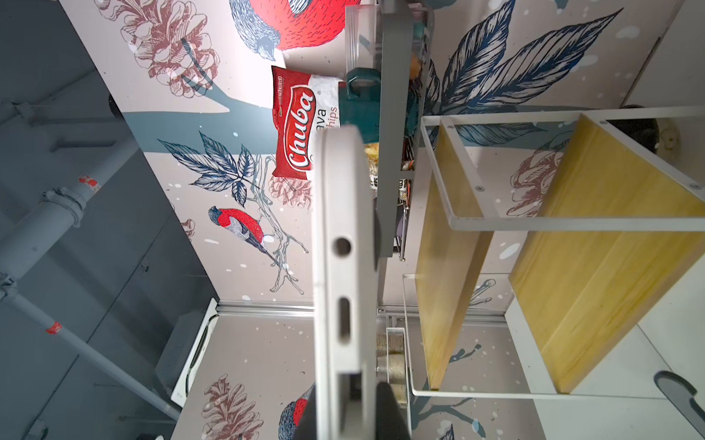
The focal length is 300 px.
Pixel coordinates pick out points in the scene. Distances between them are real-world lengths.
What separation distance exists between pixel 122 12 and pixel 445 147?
1.842ft

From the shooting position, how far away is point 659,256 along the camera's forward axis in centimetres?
26.9

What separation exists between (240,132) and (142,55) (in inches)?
7.75

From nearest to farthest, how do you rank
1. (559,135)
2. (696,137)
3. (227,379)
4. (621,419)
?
(696,137) < (621,419) < (559,135) < (227,379)

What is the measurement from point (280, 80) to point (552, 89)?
1.627ft

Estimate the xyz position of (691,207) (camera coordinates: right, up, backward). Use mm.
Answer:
(278, 9, -245)

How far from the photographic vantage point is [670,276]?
10.35 inches

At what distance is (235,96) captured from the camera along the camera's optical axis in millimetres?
581

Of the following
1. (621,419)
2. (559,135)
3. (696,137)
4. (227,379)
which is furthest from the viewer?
(227,379)

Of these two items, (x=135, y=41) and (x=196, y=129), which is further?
(x=196, y=129)

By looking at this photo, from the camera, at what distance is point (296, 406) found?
795 millimetres

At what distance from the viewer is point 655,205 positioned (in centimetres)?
27.5

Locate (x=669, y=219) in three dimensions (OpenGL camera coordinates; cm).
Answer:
(23.3, 0.0, -22.0)

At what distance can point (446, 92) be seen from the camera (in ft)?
1.899

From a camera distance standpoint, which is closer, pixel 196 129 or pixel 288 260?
pixel 196 129

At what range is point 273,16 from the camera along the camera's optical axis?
49.9cm

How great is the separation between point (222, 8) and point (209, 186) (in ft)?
1.165

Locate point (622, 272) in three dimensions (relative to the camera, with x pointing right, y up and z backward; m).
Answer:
(0.279, -0.051, -0.307)

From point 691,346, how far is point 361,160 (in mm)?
576

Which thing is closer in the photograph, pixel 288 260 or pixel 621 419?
pixel 621 419

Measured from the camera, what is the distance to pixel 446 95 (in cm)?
58.2

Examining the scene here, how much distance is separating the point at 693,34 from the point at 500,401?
80.0 centimetres

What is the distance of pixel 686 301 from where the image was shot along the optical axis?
0.397 metres
